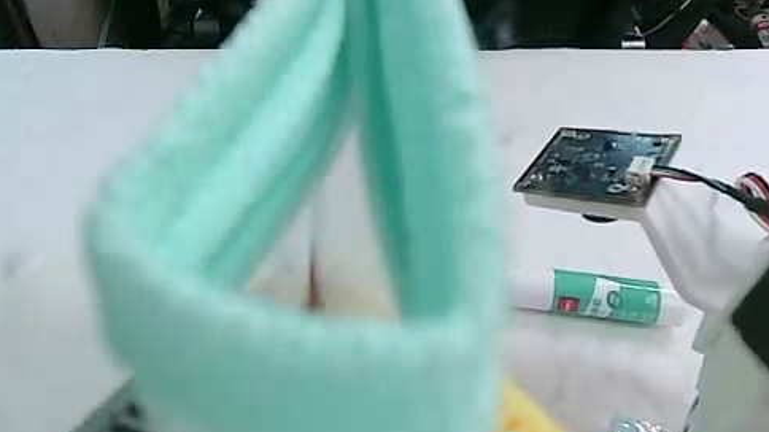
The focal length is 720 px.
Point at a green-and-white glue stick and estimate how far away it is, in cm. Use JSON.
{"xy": [564, 293], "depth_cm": 33.0}
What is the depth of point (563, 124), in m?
0.46
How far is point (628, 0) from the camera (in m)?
0.60
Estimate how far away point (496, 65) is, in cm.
50.5
